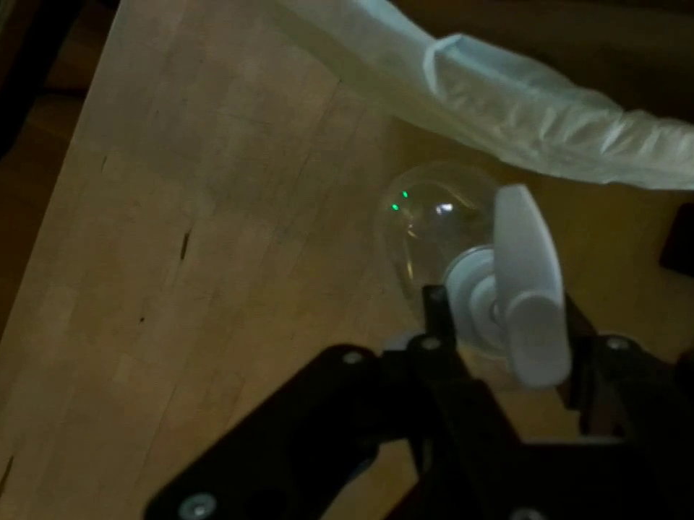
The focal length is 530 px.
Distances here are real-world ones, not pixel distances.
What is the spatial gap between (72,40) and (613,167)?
135.6cm

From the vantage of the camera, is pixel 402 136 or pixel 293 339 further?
pixel 293 339

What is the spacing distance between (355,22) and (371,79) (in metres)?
0.024

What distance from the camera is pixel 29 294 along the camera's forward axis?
16.74 inches

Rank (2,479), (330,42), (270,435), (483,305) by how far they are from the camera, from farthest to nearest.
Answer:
1. (2,479)
2. (330,42)
3. (483,305)
4. (270,435)

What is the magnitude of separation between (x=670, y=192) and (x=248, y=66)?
0.997 ft

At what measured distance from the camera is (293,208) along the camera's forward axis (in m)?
0.386

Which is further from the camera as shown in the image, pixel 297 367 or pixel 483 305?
pixel 297 367

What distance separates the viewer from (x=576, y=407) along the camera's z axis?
0.439ft

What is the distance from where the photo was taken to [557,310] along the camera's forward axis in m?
0.129

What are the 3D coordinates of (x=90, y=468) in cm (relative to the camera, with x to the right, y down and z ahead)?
(-20.2, 16.6, 44.2)

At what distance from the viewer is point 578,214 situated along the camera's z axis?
0.358 meters

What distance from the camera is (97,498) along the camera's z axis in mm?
446

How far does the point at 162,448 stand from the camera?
43.0cm

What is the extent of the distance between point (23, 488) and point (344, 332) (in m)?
0.296

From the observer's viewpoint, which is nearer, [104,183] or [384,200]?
[384,200]

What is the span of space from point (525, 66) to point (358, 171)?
0.220m

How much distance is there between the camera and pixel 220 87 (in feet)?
1.246

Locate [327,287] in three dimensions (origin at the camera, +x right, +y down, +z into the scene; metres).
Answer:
(-0.013, 0.020, 0.392)

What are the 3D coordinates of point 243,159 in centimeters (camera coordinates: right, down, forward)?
(-7.3, -7.2, 38.6)

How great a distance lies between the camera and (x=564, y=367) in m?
0.130

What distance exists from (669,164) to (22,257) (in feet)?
4.819

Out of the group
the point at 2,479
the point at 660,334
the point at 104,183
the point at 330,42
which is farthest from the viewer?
the point at 2,479
